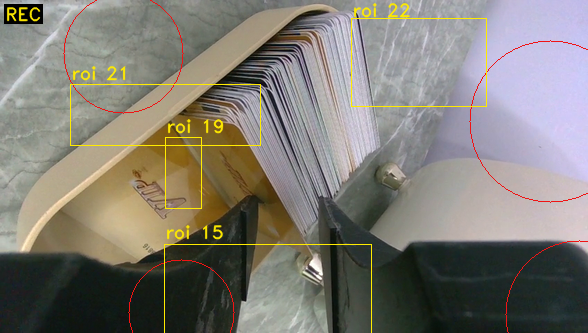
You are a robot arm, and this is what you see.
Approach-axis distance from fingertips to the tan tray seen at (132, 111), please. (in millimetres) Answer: 23 mm
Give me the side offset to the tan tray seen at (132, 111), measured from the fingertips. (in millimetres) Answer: left: 70 mm
